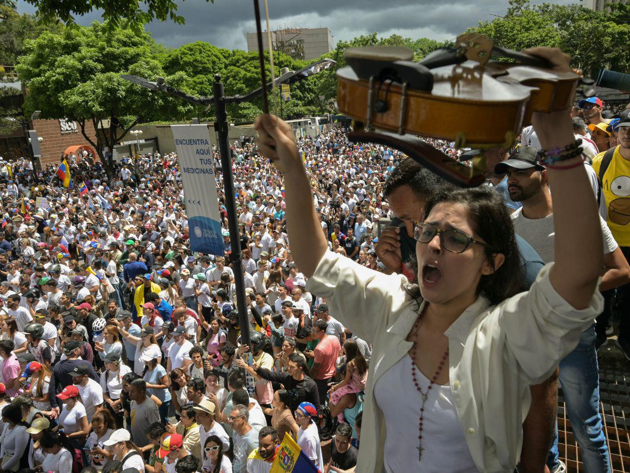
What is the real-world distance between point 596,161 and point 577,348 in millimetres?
2046

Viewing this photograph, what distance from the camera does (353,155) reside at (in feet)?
92.1

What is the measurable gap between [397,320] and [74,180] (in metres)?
28.6

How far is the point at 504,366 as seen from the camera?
132 centimetres

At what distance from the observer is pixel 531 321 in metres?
1.24

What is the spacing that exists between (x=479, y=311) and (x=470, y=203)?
1.05ft

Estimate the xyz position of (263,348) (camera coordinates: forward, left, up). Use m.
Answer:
(6.26, 0.66, -1.43)

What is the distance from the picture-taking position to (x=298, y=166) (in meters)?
1.50

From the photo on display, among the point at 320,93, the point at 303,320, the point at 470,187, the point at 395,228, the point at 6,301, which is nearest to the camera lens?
the point at 470,187

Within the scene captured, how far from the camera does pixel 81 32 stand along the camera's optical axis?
27.2 meters

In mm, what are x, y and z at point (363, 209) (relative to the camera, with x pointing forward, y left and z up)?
(14180, -1411, 770)

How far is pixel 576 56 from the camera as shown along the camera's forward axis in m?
36.8

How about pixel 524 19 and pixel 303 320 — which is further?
pixel 524 19

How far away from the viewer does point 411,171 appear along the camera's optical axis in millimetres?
2232

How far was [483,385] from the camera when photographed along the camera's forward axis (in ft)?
4.32

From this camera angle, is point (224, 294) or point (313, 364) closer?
point (313, 364)

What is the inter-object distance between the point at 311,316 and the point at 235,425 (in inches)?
140

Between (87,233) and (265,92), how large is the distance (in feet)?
50.4

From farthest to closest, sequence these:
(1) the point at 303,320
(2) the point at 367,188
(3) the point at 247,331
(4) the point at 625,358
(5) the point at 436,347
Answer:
(2) the point at 367,188 → (1) the point at 303,320 → (3) the point at 247,331 → (4) the point at 625,358 → (5) the point at 436,347

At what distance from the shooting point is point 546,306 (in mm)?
1181

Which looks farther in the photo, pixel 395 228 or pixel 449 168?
pixel 395 228

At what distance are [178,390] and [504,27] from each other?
3964 cm

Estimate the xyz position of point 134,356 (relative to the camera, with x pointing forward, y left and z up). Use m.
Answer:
(7.73, 2.86, -1.89)
